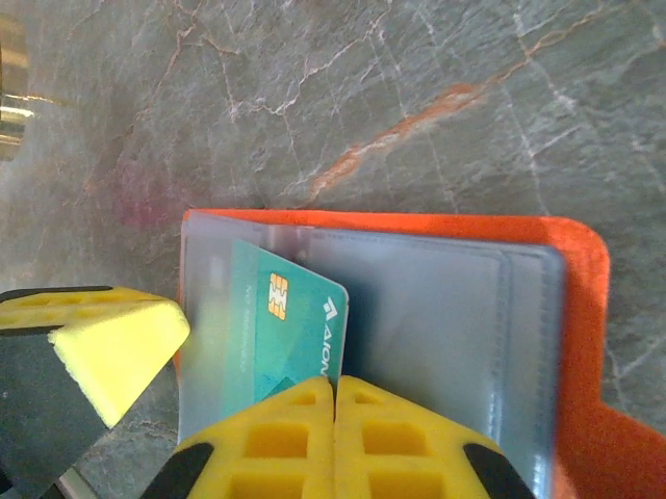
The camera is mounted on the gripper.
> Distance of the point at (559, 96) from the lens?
0.076 meters
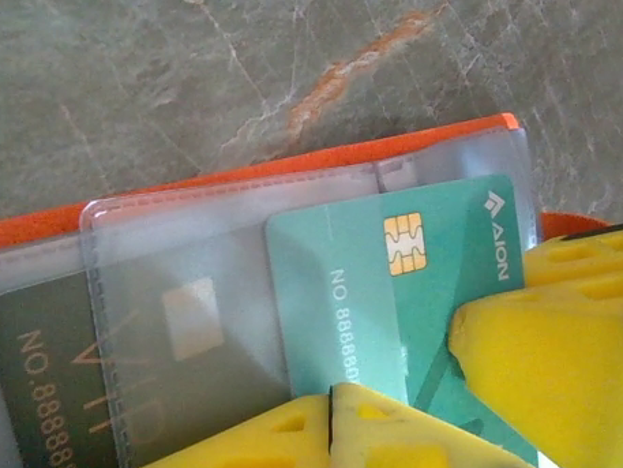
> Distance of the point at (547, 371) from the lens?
0.092 meters
